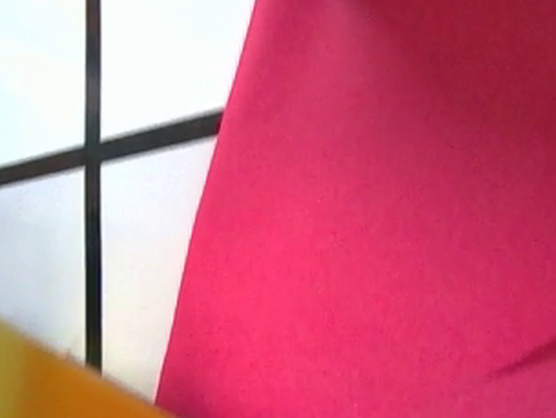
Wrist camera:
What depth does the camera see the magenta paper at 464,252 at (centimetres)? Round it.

8cm

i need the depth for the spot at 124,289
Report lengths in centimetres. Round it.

11cm

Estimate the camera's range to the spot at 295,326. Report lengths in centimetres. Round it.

9cm

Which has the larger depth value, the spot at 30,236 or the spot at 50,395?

The spot at 30,236

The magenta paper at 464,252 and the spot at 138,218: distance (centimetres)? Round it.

5cm

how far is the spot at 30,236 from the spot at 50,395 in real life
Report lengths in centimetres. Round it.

6cm

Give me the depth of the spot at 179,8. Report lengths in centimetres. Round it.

11cm

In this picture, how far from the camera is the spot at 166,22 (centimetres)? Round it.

11cm

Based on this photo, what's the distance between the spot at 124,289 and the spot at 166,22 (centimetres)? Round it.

4cm

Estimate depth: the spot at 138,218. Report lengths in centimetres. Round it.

11cm

